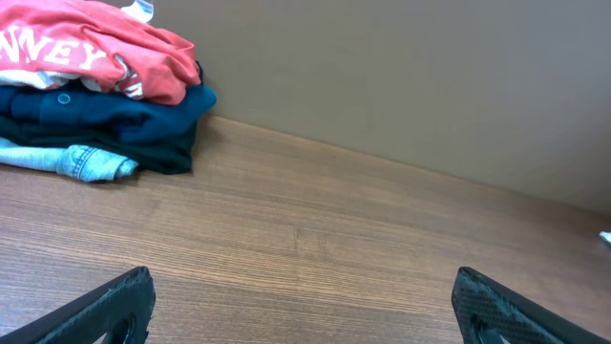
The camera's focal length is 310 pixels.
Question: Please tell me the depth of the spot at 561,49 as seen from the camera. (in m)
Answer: about 0.56 m

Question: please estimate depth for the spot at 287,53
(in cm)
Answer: about 54 cm

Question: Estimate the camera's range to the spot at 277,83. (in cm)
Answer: about 57 cm

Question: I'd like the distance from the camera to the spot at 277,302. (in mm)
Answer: about 287 mm

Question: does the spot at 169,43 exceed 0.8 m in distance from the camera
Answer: no

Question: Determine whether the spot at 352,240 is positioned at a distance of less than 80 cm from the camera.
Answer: yes

